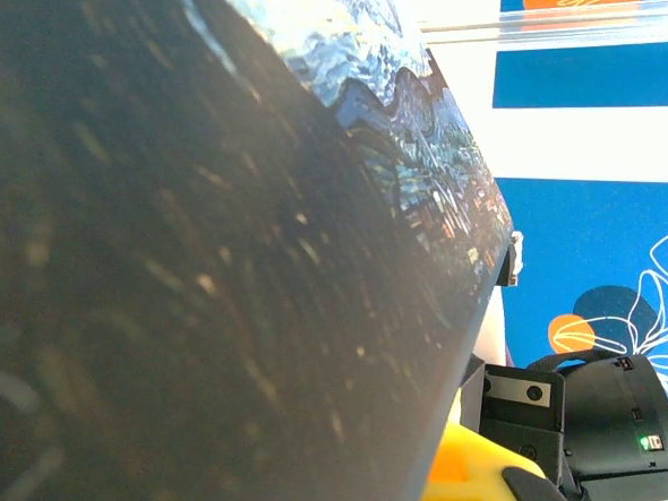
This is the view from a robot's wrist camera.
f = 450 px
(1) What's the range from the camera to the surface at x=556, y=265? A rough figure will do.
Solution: 64 centimetres or so.
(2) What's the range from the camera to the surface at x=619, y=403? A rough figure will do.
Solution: 21 centimetres or so.
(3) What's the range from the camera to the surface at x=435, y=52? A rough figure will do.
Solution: 74 centimetres or so.
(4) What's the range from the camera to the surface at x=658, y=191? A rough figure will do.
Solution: 62 centimetres or so.
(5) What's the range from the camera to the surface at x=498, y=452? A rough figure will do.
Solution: 7 centimetres or so.
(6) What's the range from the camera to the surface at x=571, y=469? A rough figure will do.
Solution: 22 centimetres or so.
